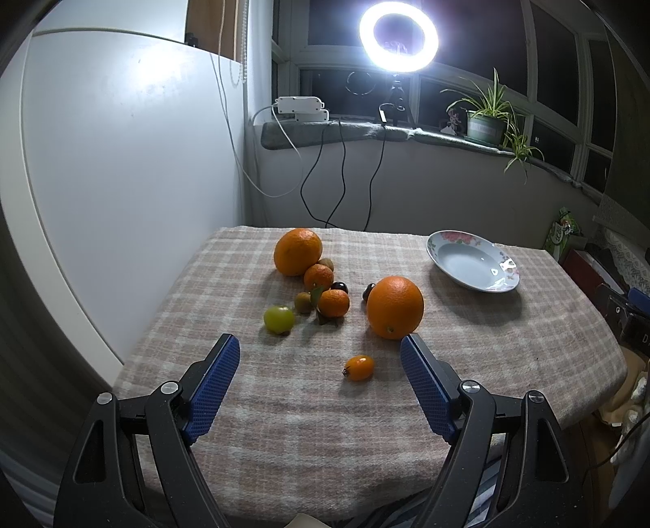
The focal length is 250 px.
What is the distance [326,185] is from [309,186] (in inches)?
1.91

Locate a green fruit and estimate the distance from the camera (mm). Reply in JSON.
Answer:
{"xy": [278, 319], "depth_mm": 270}

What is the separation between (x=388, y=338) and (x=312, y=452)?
152mm

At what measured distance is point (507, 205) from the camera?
0.68m

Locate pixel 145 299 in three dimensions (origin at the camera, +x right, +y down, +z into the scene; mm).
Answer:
(-251, 42, 294)

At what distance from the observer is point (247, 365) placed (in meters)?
0.24

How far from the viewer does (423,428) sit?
0.587 feet

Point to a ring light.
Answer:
(398, 34)

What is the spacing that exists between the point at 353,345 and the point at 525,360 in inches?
9.12

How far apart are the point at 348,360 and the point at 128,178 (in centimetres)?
34.7

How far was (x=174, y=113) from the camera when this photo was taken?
0.30 m

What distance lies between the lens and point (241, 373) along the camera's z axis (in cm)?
23.0

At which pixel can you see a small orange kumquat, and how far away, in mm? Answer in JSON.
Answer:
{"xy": [358, 367], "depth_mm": 220}

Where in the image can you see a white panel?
[101,162]

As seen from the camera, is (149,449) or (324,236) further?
(324,236)

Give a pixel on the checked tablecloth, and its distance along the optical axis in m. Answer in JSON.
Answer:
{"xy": [308, 423], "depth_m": 0.190}

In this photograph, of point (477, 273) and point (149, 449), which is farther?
point (477, 273)

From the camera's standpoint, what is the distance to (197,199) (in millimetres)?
431

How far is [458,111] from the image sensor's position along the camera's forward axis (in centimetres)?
104.1

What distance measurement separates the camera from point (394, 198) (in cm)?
71.5

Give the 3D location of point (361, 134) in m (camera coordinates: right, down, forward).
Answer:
(0.113, -0.373, 0.609)

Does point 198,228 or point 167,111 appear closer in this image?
point 167,111
